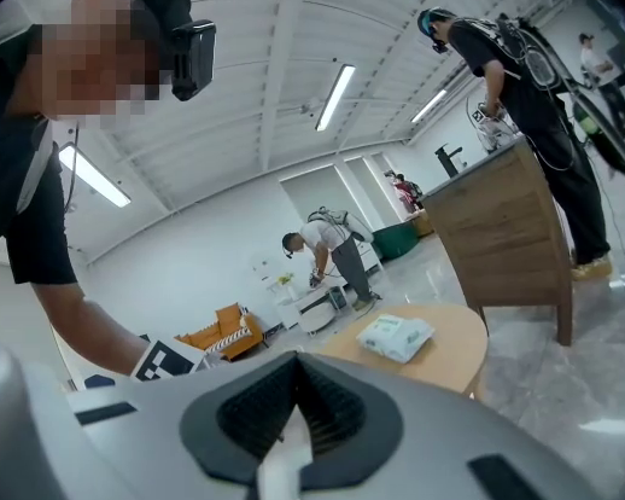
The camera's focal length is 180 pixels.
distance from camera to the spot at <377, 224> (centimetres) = 412.6
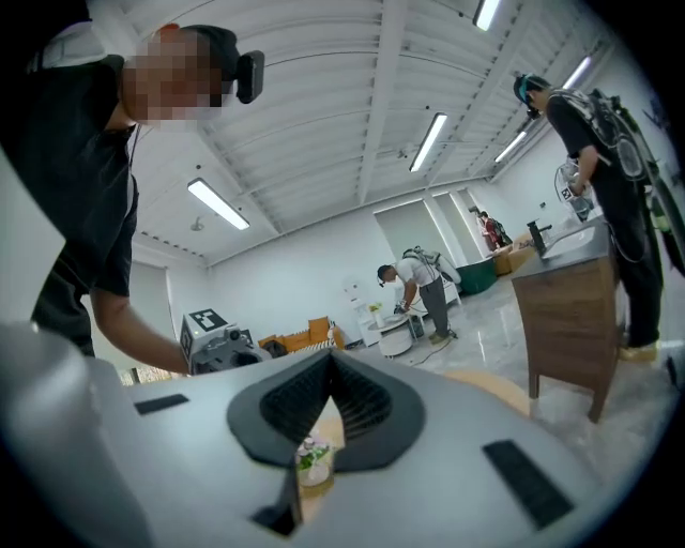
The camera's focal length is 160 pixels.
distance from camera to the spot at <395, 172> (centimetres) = 296.9
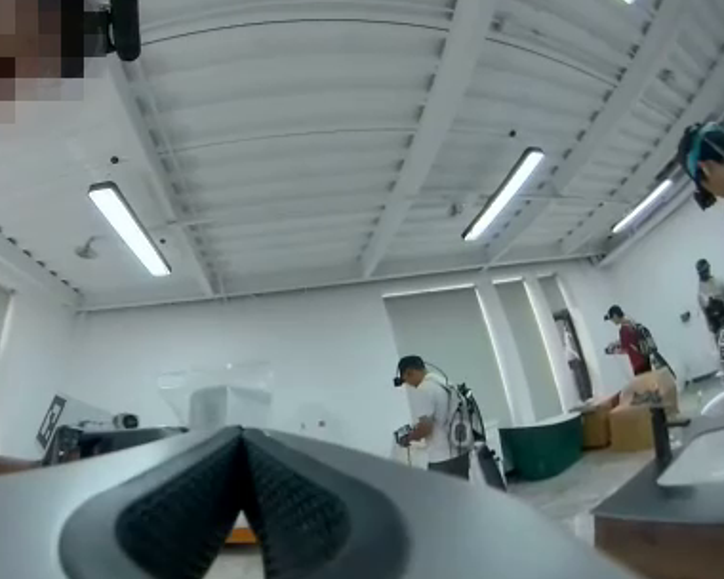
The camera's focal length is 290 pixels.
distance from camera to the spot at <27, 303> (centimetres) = 168.6
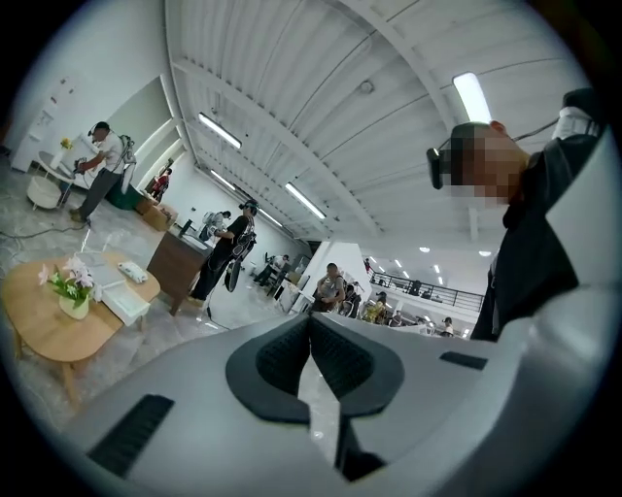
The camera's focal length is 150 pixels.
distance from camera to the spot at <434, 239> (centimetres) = 226.1
